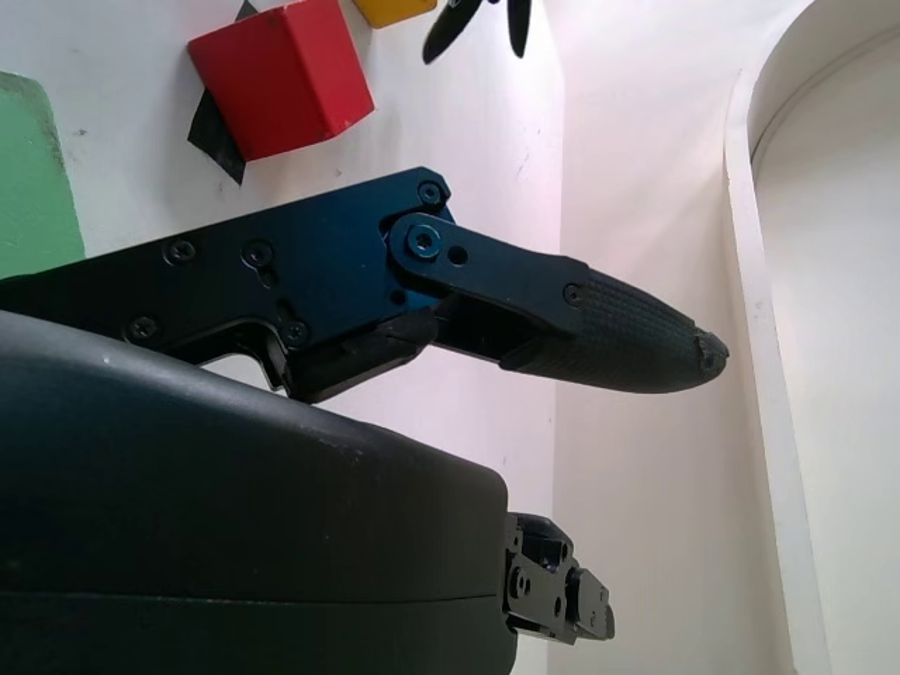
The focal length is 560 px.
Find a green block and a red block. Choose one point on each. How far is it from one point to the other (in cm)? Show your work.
Green block: pixel (38, 221), depth ≈ 11.2 cm
Red block: pixel (283, 76), depth ≈ 20.7 cm
Offset in the image plane ≈ 7.7 cm
Depth offset = 20.7 - 11.2 = 9.5 cm
Distance = √(offset in the image plane² + depth offset²) = √(7.7² + 9.5²) = 12.2 cm
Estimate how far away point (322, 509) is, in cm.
6.6
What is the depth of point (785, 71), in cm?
93.7
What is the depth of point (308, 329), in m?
0.083
